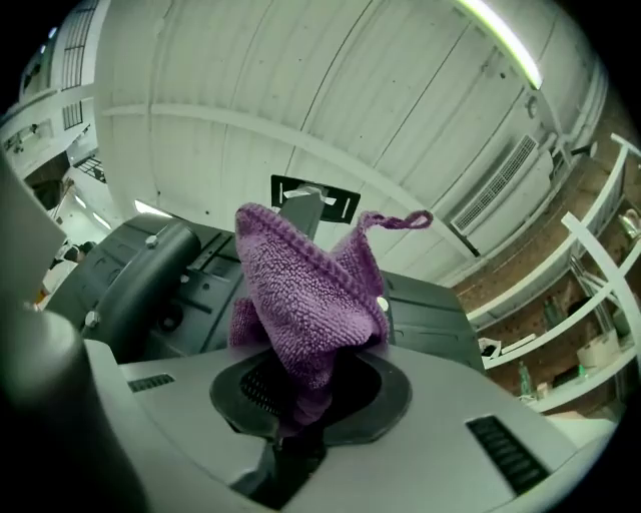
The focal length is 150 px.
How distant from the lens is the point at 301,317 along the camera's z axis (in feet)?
0.22

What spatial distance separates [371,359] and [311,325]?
36 millimetres

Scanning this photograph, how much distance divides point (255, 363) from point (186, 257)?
0.15 meters

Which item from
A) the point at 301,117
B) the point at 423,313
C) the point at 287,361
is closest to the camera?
the point at 287,361

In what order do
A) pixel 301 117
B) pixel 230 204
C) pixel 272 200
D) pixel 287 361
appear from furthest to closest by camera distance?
pixel 230 204 > pixel 301 117 > pixel 272 200 > pixel 287 361

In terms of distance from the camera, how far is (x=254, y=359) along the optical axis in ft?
0.21

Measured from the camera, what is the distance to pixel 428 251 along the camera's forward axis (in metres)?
1.76

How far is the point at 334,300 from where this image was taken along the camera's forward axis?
7.3 cm

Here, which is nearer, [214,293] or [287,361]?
[287,361]

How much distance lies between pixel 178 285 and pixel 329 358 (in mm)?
179

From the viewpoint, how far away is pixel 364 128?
1007 millimetres

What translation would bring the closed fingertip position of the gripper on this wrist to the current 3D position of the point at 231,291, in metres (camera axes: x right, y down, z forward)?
(-0.084, -0.018, 0.040)

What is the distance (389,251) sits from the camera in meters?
1.86

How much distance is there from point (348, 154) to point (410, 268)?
1749 millimetres

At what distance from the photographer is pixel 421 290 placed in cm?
37.2

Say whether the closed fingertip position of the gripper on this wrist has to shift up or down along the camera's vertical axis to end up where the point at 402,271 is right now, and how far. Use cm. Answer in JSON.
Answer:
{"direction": "down", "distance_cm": 13.8}

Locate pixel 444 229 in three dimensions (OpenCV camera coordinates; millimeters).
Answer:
(1340, -300, 1316)

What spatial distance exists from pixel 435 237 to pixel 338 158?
1481 millimetres

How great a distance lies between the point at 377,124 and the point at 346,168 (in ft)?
1.58

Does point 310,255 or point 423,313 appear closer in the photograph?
point 310,255

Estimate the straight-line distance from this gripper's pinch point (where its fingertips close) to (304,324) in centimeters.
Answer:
4.5

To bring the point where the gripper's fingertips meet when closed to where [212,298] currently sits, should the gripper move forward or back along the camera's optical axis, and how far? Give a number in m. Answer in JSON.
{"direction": "forward", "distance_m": 0.032}

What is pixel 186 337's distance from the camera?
0.11 metres

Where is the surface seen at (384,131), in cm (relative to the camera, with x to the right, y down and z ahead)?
(55.9, -106.3, 99.3)

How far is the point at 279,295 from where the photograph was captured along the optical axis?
0.07 meters

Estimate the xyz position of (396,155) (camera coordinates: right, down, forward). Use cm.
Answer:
(70.0, -91.4, 111.0)

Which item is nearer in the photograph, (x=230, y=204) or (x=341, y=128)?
(x=341, y=128)
